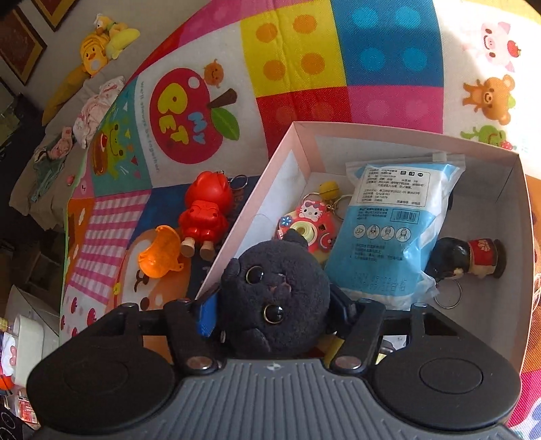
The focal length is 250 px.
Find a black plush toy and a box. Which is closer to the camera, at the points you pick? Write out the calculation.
Black plush toy: at (273, 300), depth ≈ 10.6 cm
Box: at (307, 147), depth ≈ 21.3 cm
Depths: 10.6 < 21.3
Closer: black plush toy
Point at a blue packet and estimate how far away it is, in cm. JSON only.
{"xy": [397, 210], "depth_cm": 14.8}
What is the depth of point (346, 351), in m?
0.062
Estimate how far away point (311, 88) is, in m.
0.220
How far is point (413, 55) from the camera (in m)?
0.162
